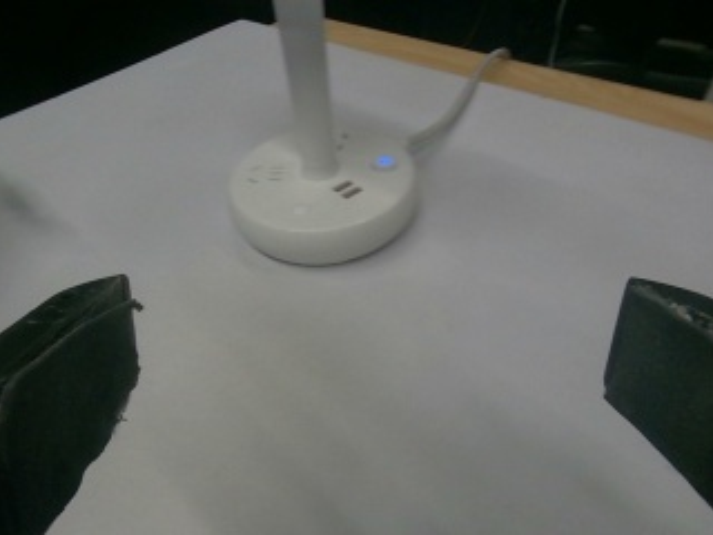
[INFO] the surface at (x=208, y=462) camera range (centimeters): 20
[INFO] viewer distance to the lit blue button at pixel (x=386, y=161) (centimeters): 30
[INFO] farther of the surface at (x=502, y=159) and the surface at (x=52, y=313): surface at (x=502, y=159)
